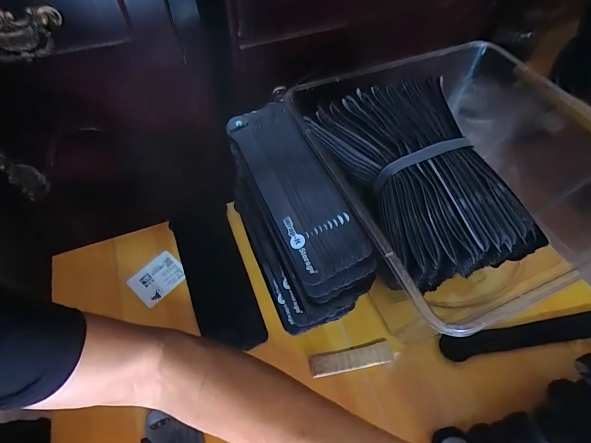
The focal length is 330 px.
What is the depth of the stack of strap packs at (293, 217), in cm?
37.0
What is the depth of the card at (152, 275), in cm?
40.7
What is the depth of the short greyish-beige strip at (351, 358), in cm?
34.7
